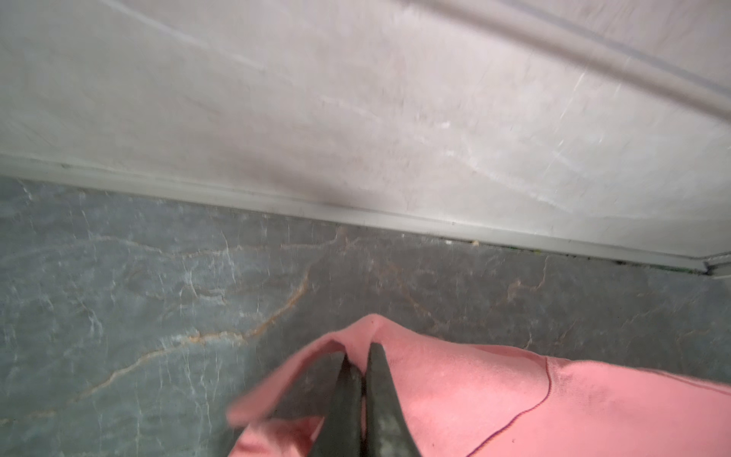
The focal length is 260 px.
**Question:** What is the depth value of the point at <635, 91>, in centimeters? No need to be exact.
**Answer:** 19

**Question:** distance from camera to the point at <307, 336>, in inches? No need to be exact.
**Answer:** 10

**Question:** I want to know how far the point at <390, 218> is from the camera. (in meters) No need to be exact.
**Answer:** 0.33

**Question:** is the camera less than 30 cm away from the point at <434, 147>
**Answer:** yes

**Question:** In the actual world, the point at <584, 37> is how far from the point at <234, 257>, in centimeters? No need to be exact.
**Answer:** 32

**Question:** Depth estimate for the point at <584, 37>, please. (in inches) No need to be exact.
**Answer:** 6

